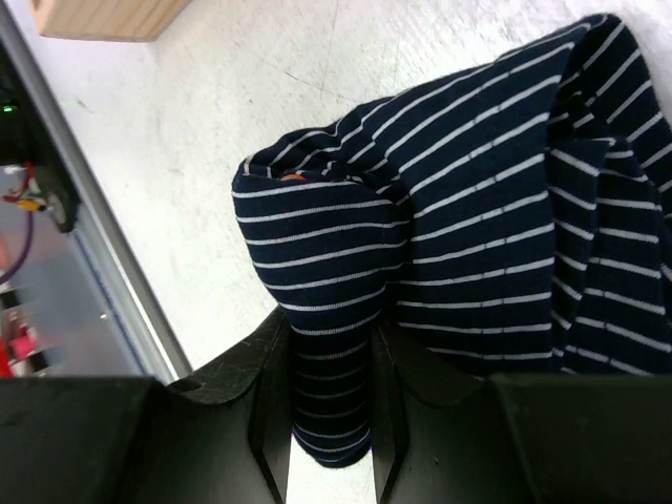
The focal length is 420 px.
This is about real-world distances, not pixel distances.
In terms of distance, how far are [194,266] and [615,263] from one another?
210 mm

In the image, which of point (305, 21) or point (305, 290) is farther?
point (305, 21)

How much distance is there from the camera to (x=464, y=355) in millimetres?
105

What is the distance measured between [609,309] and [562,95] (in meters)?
0.047

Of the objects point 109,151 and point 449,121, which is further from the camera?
point 109,151

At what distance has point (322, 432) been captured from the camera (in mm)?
120

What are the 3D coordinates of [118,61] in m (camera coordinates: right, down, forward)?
(-0.126, -0.110, 0.238)

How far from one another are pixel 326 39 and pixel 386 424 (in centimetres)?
11.9

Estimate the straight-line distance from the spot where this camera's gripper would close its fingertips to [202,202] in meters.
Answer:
0.105

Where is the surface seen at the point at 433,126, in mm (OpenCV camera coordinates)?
(23, -29, 96)

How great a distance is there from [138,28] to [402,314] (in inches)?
7.13

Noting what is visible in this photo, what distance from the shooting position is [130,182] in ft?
0.892

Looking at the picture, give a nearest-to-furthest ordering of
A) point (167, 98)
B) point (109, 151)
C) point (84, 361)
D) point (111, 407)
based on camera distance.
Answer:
1. point (111, 407)
2. point (167, 98)
3. point (109, 151)
4. point (84, 361)

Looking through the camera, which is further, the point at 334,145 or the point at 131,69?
the point at 131,69

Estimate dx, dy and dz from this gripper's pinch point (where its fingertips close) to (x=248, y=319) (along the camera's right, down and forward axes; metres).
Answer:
(-0.042, 0.018, 0.069)

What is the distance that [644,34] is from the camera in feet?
0.276

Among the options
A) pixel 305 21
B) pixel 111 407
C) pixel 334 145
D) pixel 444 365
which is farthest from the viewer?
pixel 305 21

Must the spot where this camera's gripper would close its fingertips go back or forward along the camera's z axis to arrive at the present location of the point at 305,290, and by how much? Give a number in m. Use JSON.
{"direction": "back", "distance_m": 0.043}

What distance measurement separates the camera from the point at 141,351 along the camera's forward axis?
35.7cm

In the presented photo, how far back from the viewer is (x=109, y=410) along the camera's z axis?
1.25 inches

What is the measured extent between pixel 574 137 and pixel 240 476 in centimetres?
9.1

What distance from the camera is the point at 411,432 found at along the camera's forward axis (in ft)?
0.210

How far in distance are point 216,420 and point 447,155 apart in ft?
0.248

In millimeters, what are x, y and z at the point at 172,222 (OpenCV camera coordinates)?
(-96, -17, 246)

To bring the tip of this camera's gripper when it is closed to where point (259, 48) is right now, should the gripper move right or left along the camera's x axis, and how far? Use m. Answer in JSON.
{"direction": "left", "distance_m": 0.026}

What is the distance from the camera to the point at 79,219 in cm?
36.8

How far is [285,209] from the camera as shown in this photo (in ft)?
0.334
